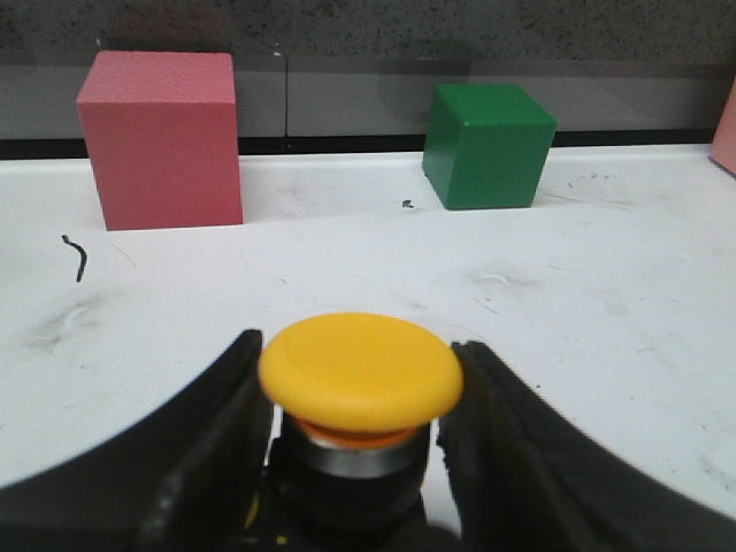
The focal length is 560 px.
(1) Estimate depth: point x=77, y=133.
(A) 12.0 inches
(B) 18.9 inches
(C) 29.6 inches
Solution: A
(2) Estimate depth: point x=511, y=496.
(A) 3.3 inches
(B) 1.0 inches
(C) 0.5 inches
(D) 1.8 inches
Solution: A
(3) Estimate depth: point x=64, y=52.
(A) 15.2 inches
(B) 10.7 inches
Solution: B
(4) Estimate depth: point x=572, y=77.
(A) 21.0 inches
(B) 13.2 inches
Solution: B
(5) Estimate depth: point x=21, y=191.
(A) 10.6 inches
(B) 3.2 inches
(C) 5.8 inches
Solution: A
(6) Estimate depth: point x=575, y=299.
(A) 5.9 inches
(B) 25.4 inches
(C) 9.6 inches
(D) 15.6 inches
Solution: C
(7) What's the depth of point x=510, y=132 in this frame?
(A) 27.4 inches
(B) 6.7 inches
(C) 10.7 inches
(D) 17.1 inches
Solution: C
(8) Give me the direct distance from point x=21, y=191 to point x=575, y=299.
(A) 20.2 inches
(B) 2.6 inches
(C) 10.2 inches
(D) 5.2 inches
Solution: C
